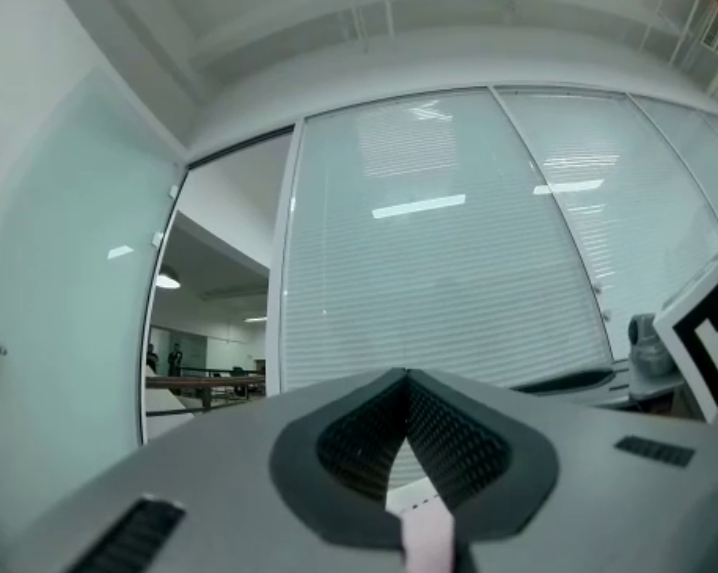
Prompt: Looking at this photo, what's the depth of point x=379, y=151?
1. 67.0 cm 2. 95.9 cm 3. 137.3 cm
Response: 2

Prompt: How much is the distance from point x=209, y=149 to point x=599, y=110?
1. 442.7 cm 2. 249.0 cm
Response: 2

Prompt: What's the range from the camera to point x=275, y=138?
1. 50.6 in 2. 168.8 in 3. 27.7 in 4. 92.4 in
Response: 1

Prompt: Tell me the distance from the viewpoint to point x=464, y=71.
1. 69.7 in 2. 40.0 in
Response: 2

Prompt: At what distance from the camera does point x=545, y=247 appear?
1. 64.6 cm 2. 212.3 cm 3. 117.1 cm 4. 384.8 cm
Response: 1

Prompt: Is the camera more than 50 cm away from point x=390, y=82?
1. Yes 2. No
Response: 1

